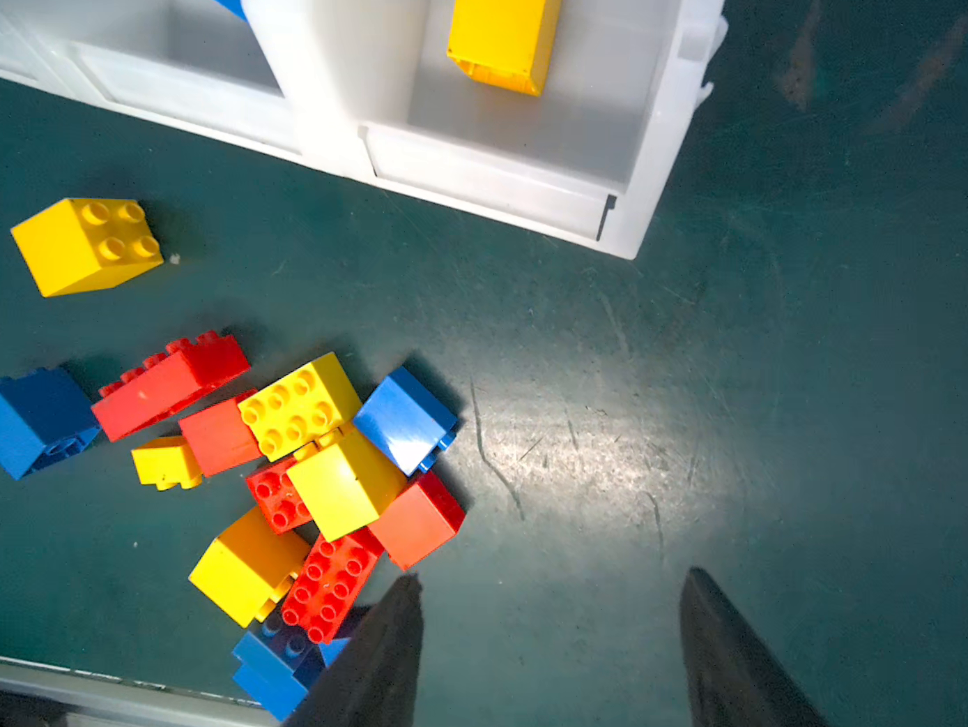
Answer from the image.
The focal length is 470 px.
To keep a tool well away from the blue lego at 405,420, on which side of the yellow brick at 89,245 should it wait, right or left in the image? left
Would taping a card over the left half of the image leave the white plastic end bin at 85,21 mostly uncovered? no
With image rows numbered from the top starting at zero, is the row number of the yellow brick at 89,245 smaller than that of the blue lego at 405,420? yes
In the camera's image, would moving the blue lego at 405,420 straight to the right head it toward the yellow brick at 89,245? no
